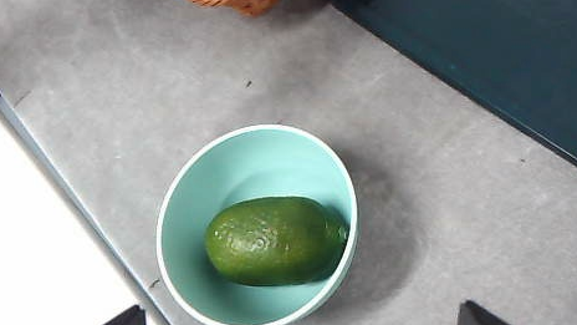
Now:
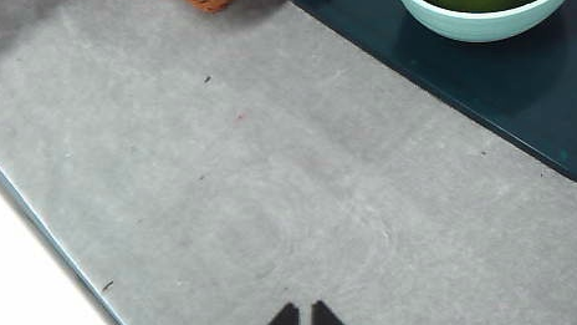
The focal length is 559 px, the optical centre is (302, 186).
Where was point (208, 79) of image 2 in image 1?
[249, 83]
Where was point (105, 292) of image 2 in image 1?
[152, 288]
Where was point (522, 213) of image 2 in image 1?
[561, 223]
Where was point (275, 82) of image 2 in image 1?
[314, 87]
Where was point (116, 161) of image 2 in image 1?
[162, 163]
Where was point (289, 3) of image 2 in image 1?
[329, 5]
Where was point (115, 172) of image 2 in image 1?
[161, 174]
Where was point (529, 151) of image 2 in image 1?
[569, 159]
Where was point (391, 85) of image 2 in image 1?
[429, 90]
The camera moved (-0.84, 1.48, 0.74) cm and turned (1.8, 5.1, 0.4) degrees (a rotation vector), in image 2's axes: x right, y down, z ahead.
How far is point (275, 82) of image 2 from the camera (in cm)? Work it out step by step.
Match in image 1: (314, 87)
Lens distortion: small
Without the rotation = (314, 87) rotated by (-1.8, -5.1, -0.4) degrees = (264, 105)
Shift in y = 105 - 82 = 23 px
Pixels from centre = 105 - 186 = -81 px
Depth = (focal length × move down - pixels from centre × move ahead) / shift = (559 × 1.48 - (-81) × 0.74) / 23 = (827.32 - (-59.94)) / 23 = 887.26 / 23 = 38.6 cm
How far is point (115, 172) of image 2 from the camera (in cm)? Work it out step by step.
Match in image 1: (161, 174)
Lens distortion: small
Without the rotation = (161, 174) rotated by (-1.8, -5.1, -0.4) degrees = (107, 193)
Shift in y = 193 - 172 = 21 px
Pixels from centre = 193 - 186 = 7 px
Depth = (focal length × move down - pixels from centre × move ahead) / shift = (559 × 1.48 - 7 × 0.74) / 21 = (827.32 - 5.18) / 21 = 822.14 / 21 = 39.1 cm
